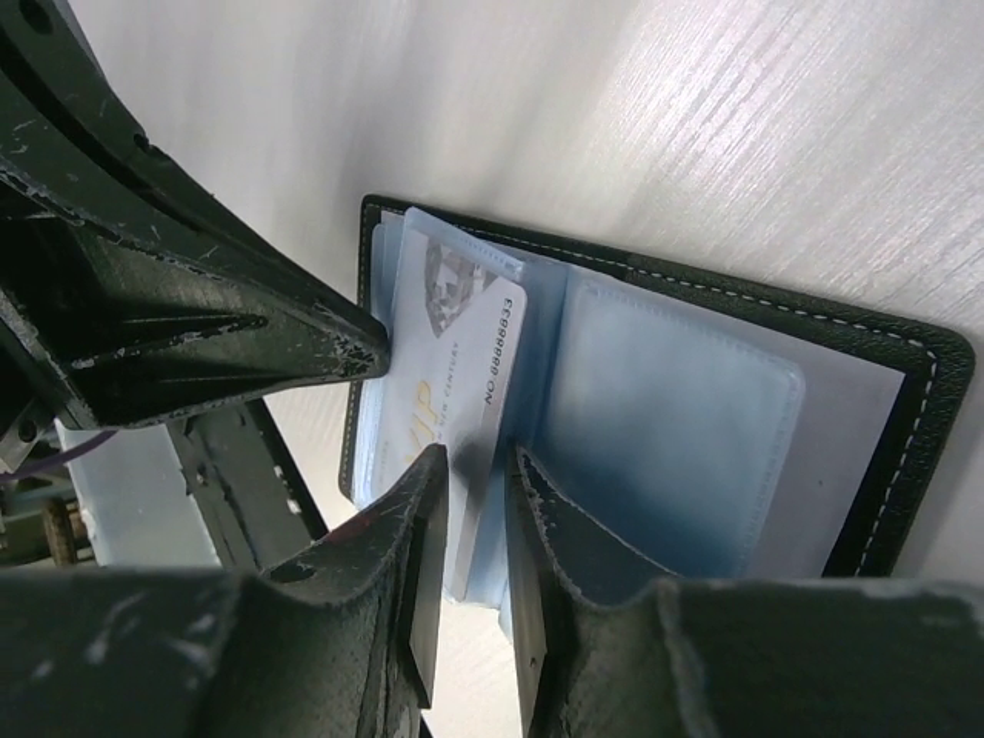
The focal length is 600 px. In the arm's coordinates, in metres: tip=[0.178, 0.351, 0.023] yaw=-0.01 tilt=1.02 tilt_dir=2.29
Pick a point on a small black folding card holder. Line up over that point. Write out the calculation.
Small black folding card holder: pixel (930, 415)
Where the gripper would land: (476, 455)
Gap right in the image ≈ 0.090 m
Gap up in the image ≈ 0.026 m
Image right, in the arm's axes = (cos(yaw), sin(yaw)) = (cos(-0.01), sin(-0.01)) = (1.000, -0.010)
Image up, in the arm's axes = (-sin(yaw), cos(yaw)) = (0.010, 1.000)
Move = gap right × image right + gap up × image up = 0.090 × (1.000, -0.010) + 0.026 × (0.010, 1.000) = (0.090, 0.025) m
Goal = tip + move = (0.178, 0.351) + (0.090, 0.025) = (0.268, 0.376) m
Distance to move = √(0.090² + 0.025²) = 0.093 m
Lined up already (within 0.02 m)? 0.093 ≥ 0.02, so no
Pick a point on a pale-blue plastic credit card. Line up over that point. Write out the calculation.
Pale-blue plastic credit card: pixel (462, 346)
Where the gripper would land: (476, 455)
Gap right in the image ≈ -0.006 m
Gap up in the image ≈ 0.027 m
Image right, in the arm's axes = (cos(yaw), sin(yaw)) = (cos(-0.01), sin(-0.01)) = (1.000, -0.010)
Image up, in the arm's axes = (-sin(yaw), cos(yaw)) = (0.010, 1.000)
Move = gap right × image right + gap up × image up = -0.006 × (1.000, -0.010) + 0.027 × (0.010, 1.000) = (-0.006, 0.027) m
Goal = tip + move = (0.178, 0.351) + (-0.006, 0.027) = (0.172, 0.378) m
Distance to move = √((-0.006)² + 0.027²) = 0.028 m
Lined up already (within 0.02 m)? 0.028 ≥ 0.02, so no
